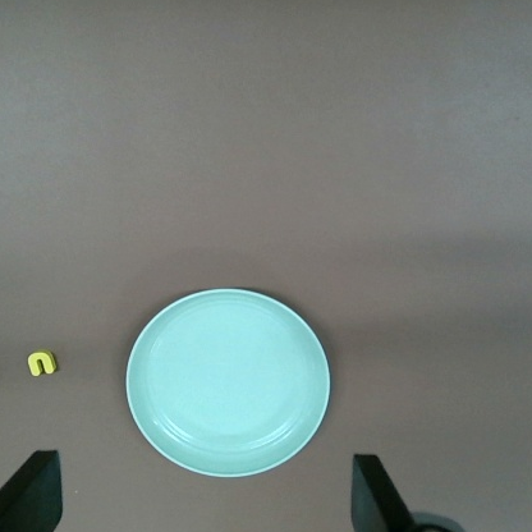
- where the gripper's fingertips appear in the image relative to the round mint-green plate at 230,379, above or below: below
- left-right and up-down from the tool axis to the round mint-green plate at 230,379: 0.1 cm right, 7.5 cm down
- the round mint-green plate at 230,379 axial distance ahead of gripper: 33.1 cm
